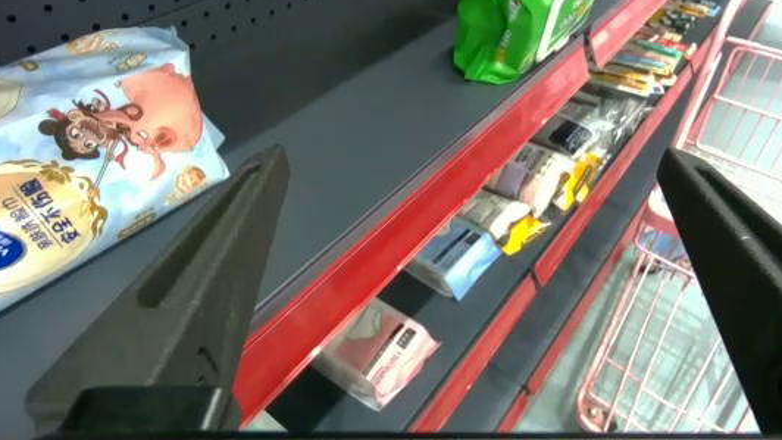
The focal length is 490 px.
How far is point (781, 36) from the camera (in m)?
2.440
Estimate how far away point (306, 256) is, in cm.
31.2
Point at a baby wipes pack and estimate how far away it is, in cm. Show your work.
Location: (93, 146)
Opposite edges: (33, 55), (101, 250)
Size in pixels = sqrt((101 - 33)^2 + (250 - 55)^2) = 207 px
True size: about 12.3 cm
Distance = focal length * true size / size in pixels = 490 * 12.3 / 207 = 29.1 cm
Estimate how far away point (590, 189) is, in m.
0.952
